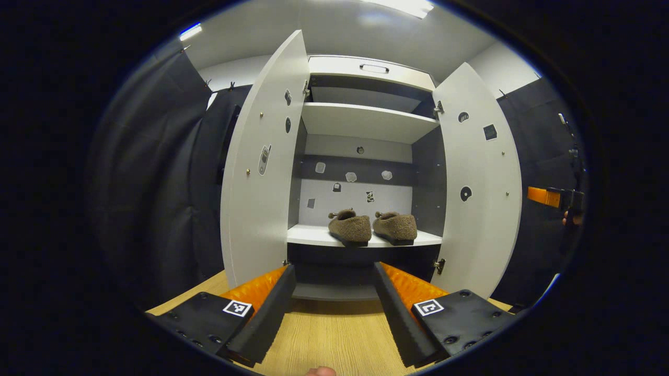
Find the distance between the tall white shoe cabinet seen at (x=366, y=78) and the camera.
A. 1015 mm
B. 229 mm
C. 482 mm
C.
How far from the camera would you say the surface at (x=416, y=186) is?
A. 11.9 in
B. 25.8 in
B.
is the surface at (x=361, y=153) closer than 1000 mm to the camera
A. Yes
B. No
A.
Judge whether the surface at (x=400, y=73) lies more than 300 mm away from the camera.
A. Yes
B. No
A.
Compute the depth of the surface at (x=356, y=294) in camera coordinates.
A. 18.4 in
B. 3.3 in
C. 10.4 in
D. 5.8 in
A.
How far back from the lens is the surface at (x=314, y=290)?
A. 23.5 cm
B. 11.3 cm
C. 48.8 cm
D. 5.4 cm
C.
